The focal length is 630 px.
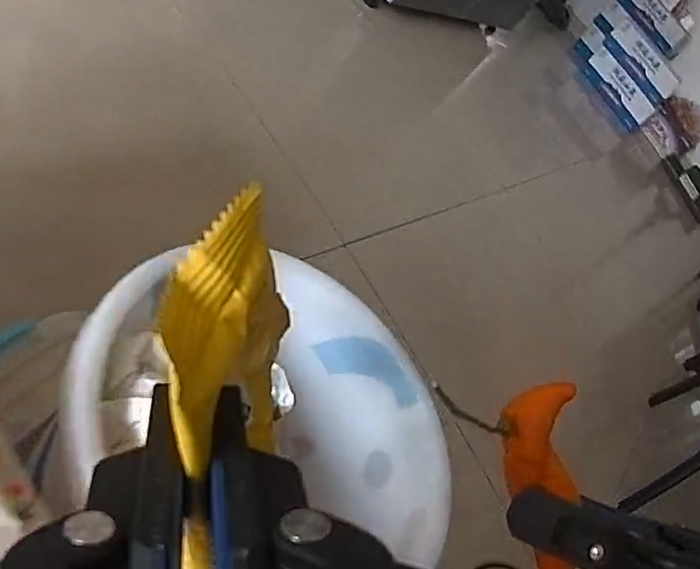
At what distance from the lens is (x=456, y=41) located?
5.655 ft

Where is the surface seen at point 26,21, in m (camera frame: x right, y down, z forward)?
(-0.421, -0.358, 0.706)

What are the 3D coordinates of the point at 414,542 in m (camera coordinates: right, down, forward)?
(0.035, 0.121, 0.279)

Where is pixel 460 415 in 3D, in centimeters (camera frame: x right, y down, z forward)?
(15.7, 17.7, 84.1)

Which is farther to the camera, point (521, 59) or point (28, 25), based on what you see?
point (521, 59)

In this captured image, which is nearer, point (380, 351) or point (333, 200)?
point (380, 351)

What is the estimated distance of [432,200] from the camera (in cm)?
109.2

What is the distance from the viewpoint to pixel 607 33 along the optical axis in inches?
109.71

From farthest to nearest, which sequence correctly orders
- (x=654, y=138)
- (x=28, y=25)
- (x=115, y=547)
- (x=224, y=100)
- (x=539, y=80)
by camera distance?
(x=654, y=138) → (x=539, y=80) → (x=224, y=100) → (x=28, y=25) → (x=115, y=547)

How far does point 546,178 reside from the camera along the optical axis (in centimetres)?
154.8

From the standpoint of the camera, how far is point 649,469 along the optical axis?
1.149 metres

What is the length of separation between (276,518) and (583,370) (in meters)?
1.169

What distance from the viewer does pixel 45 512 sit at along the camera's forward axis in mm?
169

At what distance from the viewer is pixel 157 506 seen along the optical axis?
3.17 inches

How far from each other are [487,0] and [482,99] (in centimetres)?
42.2

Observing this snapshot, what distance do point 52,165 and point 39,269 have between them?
0.141 meters

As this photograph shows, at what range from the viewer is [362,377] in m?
0.338

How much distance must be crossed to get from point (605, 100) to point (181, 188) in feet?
8.388

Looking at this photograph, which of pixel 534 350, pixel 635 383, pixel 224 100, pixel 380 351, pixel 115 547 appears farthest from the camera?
pixel 635 383

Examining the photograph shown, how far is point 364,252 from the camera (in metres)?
0.888

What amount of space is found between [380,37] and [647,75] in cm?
183.2

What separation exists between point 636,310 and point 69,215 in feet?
4.540

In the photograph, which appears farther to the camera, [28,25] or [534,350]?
[534,350]
